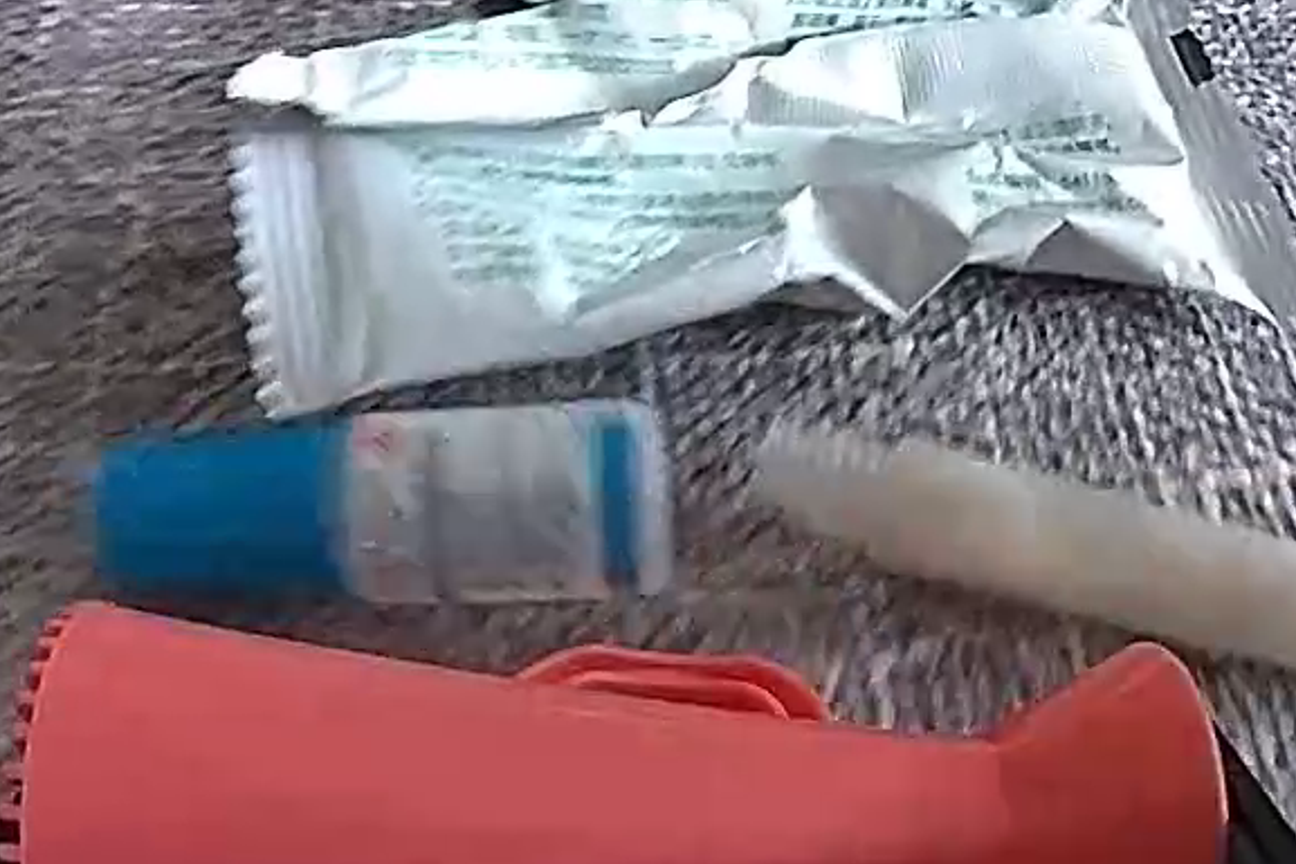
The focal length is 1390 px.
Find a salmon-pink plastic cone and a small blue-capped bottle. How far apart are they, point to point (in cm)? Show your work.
Salmon-pink plastic cone: at (549, 853), depth ≈ 9.2 cm
Small blue-capped bottle: at (396, 497), depth ≈ 12.7 cm
Offset across the image ≈ 2.7 cm
Depth offset = 12.7 − 9.2 = 3.5 cm
Distance = √(offset across the image² + depth offset²) = √(2.7² + 3.5²) = 4.4 cm
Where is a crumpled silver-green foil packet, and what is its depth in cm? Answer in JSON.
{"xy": [731, 162], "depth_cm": 15.7}
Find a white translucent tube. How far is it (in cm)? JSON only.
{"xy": [1133, 550], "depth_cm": 13.9}
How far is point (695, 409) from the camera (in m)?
0.152
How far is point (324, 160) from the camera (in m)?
0.141
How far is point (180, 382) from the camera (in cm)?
15.3
